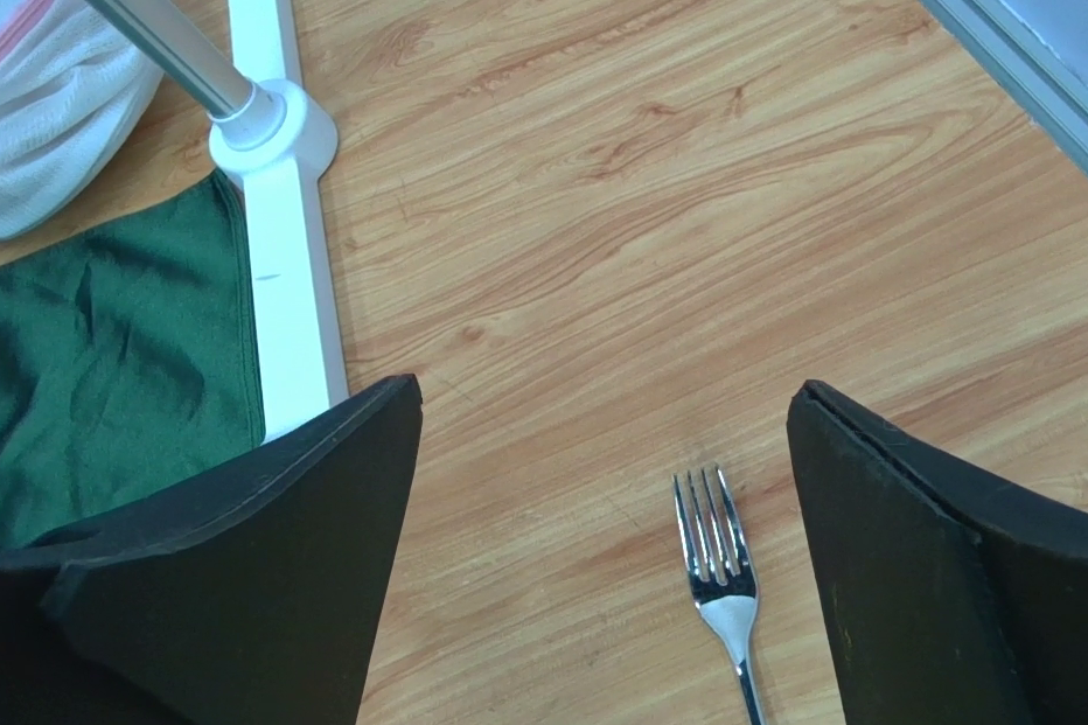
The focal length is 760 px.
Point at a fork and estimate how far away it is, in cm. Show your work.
Pixel: (720, 570)
Edges: (697, 609), (757, 594)
Span in the image = sqrt((757 - 697)**2 + (609 - 594)**2) = 62 px
True span ~ 2.1 cm
Distance = focal length * true span / span in the image = 760 * 2.1 / 62 = 25.7 cm
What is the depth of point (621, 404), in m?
0.301
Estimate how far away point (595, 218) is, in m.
0.343
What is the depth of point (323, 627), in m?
0.102
